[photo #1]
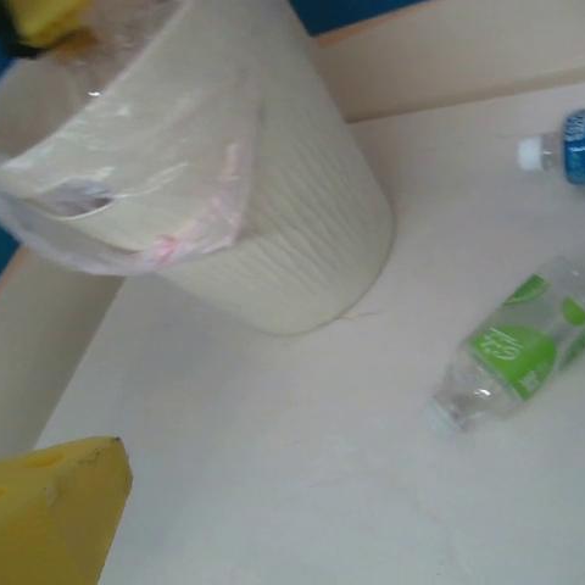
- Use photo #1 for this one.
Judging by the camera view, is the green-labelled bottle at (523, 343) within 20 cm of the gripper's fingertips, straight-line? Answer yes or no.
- no
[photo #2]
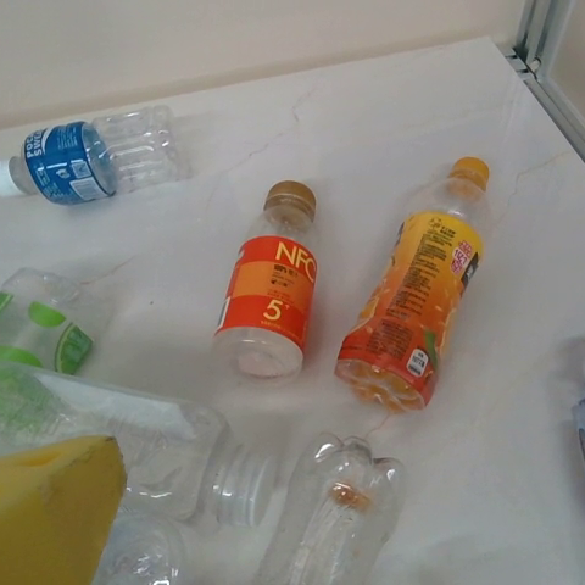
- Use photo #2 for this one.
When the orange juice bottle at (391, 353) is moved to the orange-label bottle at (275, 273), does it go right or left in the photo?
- left
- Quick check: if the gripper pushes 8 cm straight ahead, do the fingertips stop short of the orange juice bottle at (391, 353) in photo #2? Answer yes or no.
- yes
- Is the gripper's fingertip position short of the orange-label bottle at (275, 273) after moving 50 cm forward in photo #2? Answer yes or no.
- no
